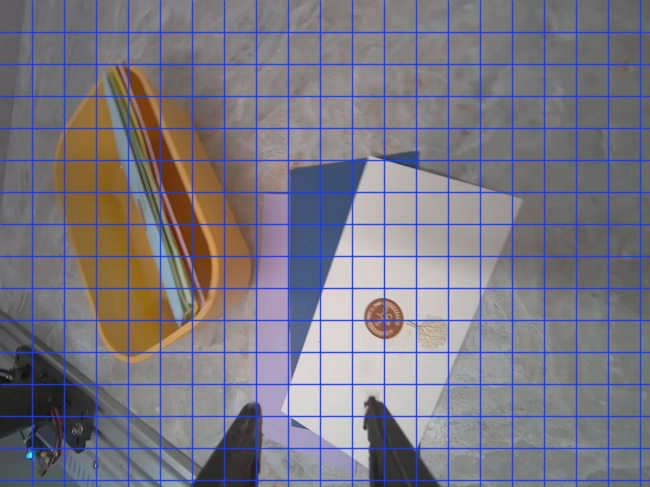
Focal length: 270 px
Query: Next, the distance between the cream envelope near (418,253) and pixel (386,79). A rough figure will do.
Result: around 14 centimetres
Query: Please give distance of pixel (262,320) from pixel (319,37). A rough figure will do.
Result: around 26 centimetres
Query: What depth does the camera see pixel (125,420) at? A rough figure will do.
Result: around 33 centimetres
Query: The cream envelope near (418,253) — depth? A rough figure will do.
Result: around 22 centimetres
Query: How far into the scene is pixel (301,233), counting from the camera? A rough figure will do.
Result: around 26 centimetres
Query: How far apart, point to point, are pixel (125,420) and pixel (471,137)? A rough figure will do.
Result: around 48 centimetres
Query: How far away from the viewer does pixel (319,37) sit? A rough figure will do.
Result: around 26 centimetres
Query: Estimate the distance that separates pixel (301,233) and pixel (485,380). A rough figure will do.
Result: around 18 centimetres
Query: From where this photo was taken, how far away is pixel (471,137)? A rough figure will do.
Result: around 21 centimetres
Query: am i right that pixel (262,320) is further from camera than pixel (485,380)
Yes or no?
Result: yes
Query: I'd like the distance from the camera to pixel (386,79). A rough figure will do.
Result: around 24 centimetres
